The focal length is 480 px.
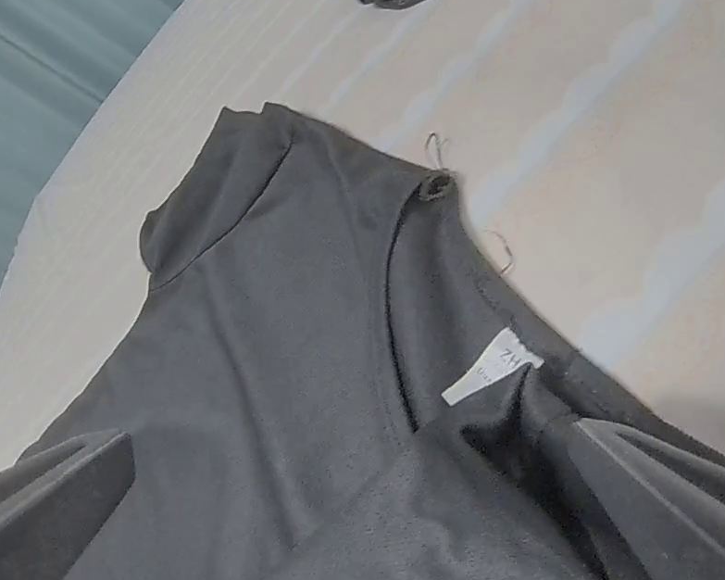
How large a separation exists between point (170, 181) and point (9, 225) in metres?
1.71

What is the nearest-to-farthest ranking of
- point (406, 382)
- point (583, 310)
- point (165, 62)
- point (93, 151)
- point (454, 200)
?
point (583, 310) < point (406, 382) < point (454, 200) < point (165, 62) < point (93, 151)

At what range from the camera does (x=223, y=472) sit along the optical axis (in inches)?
8.96

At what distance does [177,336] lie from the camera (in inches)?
12.21

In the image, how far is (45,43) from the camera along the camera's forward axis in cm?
122.2

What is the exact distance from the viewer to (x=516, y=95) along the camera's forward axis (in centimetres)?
19.9

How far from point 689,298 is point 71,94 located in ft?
5.84

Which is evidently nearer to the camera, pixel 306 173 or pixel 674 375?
pixel 674 375

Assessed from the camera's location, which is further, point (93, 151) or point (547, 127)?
point (93, 151)

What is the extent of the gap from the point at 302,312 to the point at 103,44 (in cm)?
155.3

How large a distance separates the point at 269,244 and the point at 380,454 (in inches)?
5.77

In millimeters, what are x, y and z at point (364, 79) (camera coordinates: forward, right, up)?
(289, 2, 134)

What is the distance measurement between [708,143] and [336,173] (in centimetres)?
17.3

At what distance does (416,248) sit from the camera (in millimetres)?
191

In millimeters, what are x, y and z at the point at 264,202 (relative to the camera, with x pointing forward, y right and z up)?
(299, -63, 55)

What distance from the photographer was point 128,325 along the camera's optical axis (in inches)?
15.42

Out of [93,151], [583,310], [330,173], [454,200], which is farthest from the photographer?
[93,151]

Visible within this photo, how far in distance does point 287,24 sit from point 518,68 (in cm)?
31.5

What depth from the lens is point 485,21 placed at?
0.23m

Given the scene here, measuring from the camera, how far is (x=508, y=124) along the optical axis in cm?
19.7

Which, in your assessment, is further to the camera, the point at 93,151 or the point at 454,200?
the point at 93,151

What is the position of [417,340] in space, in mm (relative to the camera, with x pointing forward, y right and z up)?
(175, 20, -18)

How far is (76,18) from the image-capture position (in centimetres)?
120.2
